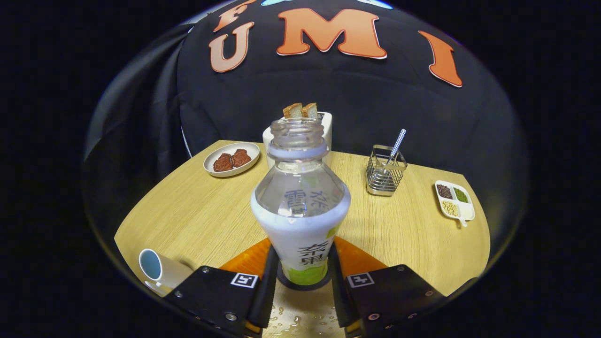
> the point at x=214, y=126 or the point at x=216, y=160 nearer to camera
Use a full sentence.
Depth-wise, of the point at x=214, y=126 and the point at x=216, y=160, the nearer is the point at x=216, y=160.
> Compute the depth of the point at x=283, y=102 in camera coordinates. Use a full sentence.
Along the camera's viewing axis, the point at x=283, y=102 is 47.5cm out.
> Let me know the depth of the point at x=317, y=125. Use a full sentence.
Measured from the camera, the point at x=317, y=125 is 7.5cm away.
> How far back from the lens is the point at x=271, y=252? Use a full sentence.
The camera sees the point at x=271, y=252 at a depth of 11.0cm.
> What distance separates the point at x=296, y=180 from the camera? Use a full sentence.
Looking through the camera, the point at x=296, y=180 is about 7.9cm away.
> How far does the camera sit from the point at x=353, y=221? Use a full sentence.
Seen from the camera, the point at x=353, y=221 lies at a depth of 26.7cm.
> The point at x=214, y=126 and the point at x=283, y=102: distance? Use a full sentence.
The point at x=283, y=102 lies at a distance from the point at x=214, y=126 of about 46.1cm.
